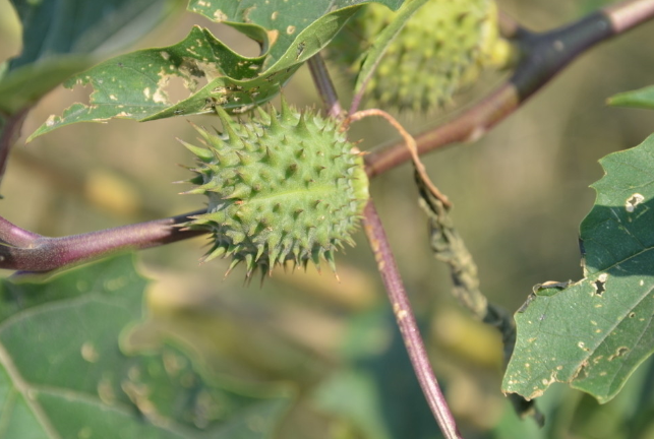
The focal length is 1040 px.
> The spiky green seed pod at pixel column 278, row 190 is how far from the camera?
Roughly 24.1 centimetres.
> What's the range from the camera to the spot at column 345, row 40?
Roughly 28.5 centimetres.
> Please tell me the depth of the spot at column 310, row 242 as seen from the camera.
Roughly 24.1 centimetres.
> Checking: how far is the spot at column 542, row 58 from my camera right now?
Roughly 29.8 centimetres.
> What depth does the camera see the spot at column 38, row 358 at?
Roughly 29.9 centimetres.
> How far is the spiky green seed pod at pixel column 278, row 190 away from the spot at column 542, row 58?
Roughly 10.1 centimetres.
